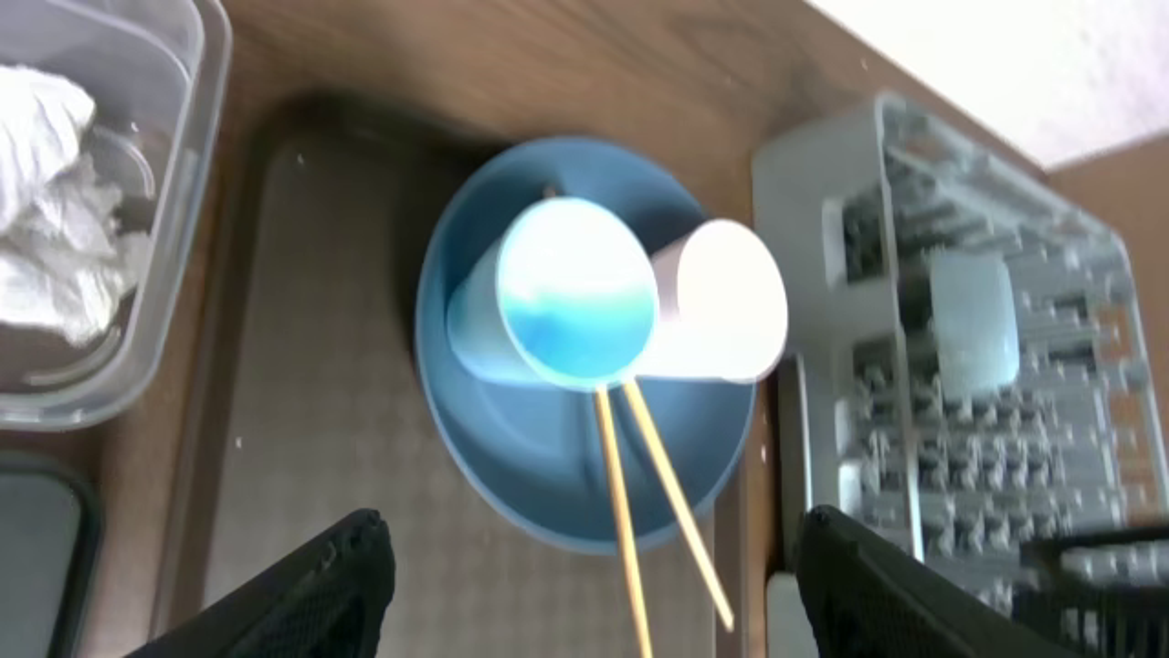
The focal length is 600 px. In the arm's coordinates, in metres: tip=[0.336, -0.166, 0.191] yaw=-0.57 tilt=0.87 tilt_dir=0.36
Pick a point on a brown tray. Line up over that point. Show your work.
Brown tray: pixel (311, 441)
Spot straight below the gripper: (318, 484)
Offset right in the image ≈ -0.005 m
Offset up in the image ≈ 0.017 m
Image right, in the arm's axes = (cos(yaw), sin(yaw)) = (cos(-0.57), sin(-0.57)) = (0.842, -0.540)
Image up, in the arm's axes = (-sin(yaw), cos(yaw)) = (0.540, 0.842)
Move = offset right × image right + offset up × image up = -0.005 × (0.842, -0.540) + 0.017 × (0.540, 0.842) = (0.005, 0.017) m
New position = tip + move = (0.336, -0.166) + (0.005, 0.017) = (0.341, -0.149) m
Distance to move = √(0.005² + 0.017²) = 0.018 m
Already lined up (within 0.02 m)? 0.018 < 0.02, so yes
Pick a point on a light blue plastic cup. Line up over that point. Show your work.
Light blue plastic cup: pixel (554, 302)
Spot straight below the gripper: (318, 484)
Offset right in the image ≈ 0.090 m
Offset up in the image ≈ 0.085 m
Image right, in the arm's axes = (cos(yaw), sin(yaw)) = (cos(-0.57), sin(-0.57)) = (0.842, -0.540)
Image up, in the arm's axes = (-sin(yaw), cos(yaw)) = (0.540, 0.842)
Move = offset right × image right + offset up × image up = 0.090 × (0.842, -0.540) + 0.085 × (0.540, 0.842) = (0.122, 0.023) m
New position = tip + move = (0.336, -0.166) + (0.122, 0.023) = (0.458, -0.143) m
Distance to move = √(0.122² + 0.023²) = 0.124 m
Already lined up (within 0.02 m)? 0.124 ≥ 0.02, so no
